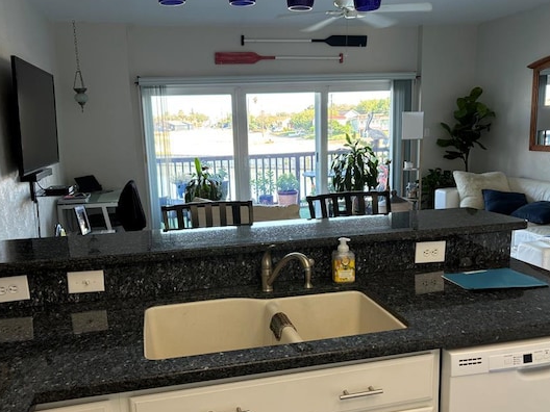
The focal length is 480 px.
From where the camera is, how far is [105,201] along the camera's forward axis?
4.73 metres

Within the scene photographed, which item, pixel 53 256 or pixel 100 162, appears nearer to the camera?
pixel 53 256

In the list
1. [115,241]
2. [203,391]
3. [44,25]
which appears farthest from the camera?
[44,25]

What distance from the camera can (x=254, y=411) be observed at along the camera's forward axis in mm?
1161

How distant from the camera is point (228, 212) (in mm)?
2539

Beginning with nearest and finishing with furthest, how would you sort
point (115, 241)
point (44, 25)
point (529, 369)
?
1. point (529, 369)
2. point (115, 241)
3. point (44, 25)

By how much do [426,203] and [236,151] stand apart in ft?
8.50

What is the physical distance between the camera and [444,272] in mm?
1809

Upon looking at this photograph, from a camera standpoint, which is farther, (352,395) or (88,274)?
(88,274)

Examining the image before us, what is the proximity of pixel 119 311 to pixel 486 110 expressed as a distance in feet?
18.8

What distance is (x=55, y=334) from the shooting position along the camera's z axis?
4.33ft

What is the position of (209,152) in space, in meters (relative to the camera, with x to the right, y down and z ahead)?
(-0.82, -0.67, 6.04)

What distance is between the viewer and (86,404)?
1.07m

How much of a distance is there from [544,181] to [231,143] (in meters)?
3.56

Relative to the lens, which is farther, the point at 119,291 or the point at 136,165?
the point at 136,165

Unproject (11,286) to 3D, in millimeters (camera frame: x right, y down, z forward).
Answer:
(-837, 257, 1494)

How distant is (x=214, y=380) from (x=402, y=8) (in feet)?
11.1

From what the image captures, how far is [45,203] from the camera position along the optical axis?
4272 millimetres

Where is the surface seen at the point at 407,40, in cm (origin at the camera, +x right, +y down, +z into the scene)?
(170, -213, 629)

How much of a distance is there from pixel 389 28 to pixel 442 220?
15.9ft

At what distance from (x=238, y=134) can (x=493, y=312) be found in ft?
16.1

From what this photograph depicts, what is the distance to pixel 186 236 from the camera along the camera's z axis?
1834 mm

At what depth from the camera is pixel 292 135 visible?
6265 mm
